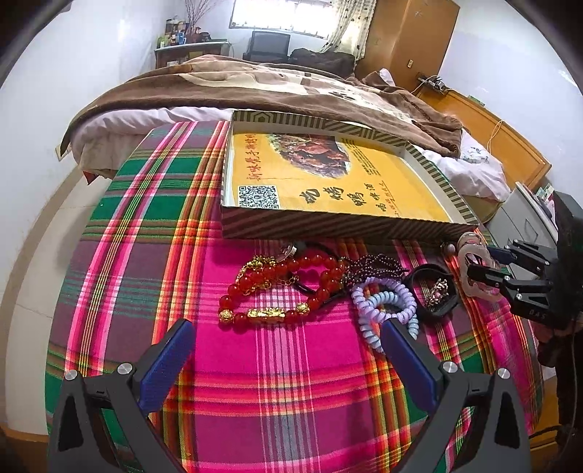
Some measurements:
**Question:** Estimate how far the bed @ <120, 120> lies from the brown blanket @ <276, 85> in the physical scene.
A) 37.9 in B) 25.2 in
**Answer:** B

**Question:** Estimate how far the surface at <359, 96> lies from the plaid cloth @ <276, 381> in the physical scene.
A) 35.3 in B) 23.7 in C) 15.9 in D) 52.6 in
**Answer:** D

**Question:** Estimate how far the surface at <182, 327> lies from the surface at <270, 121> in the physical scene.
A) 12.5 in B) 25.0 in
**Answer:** A

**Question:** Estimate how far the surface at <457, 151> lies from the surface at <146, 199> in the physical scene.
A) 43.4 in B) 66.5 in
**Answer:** A

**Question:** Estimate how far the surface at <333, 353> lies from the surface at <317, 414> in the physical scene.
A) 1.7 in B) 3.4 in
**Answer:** A

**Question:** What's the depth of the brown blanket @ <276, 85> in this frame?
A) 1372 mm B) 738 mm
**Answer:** B

